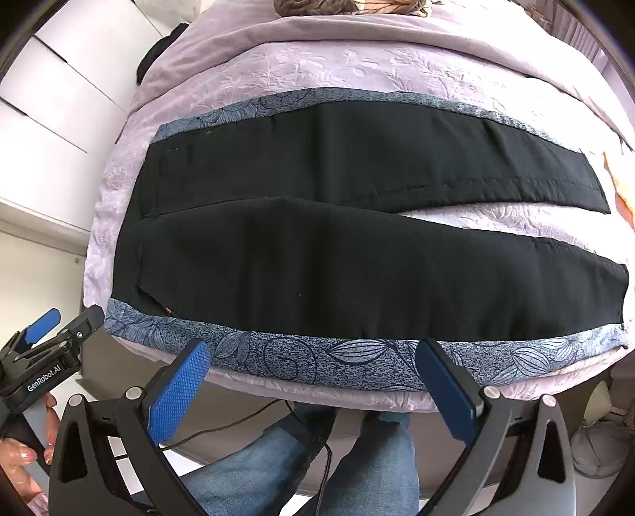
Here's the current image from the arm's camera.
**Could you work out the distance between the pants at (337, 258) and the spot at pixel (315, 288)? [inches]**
Around 1.3 inches, point to point.

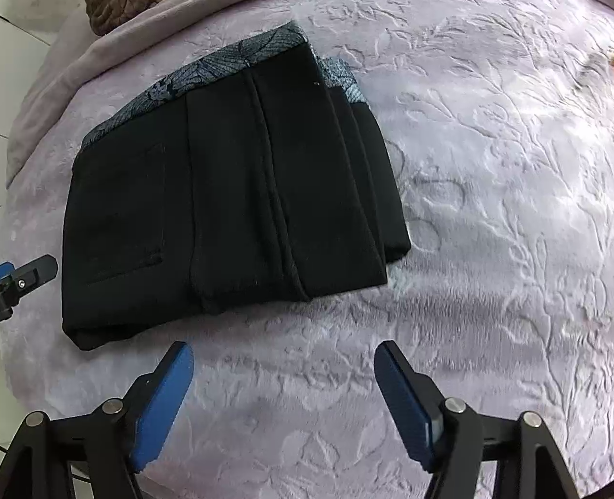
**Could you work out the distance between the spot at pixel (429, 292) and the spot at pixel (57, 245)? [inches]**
Around 16.4 inches, point to point.

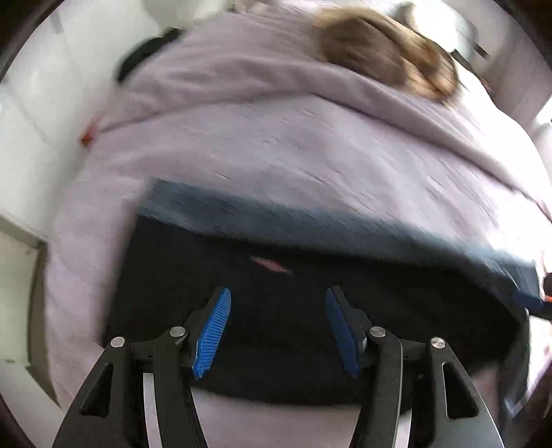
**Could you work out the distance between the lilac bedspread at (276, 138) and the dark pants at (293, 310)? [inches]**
Around 7.6 inches, point to point.

